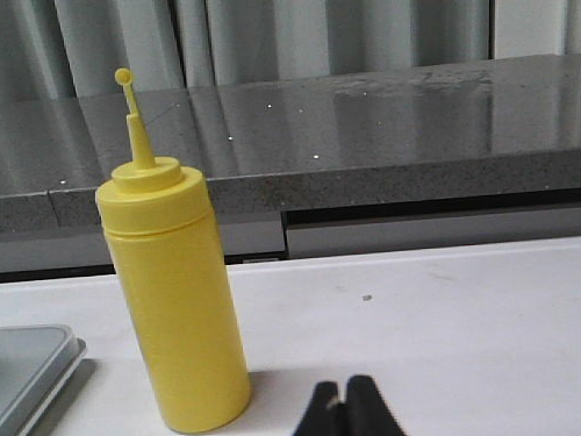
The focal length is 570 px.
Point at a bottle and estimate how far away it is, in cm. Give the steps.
Location: (159, 227)
Edge pixels: (114, 263), (218, 234)
Span in the image = √((218 - 114)² + (263 - 234)²) = 108 px
Actual span ≈ 6.0 cm
Distance = focal length × actual span / span in the image = 570 × 6.0 / 108 = 31.7 cm
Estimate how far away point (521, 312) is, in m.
0.470
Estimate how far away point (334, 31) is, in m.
1.088
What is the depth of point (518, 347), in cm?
42.7
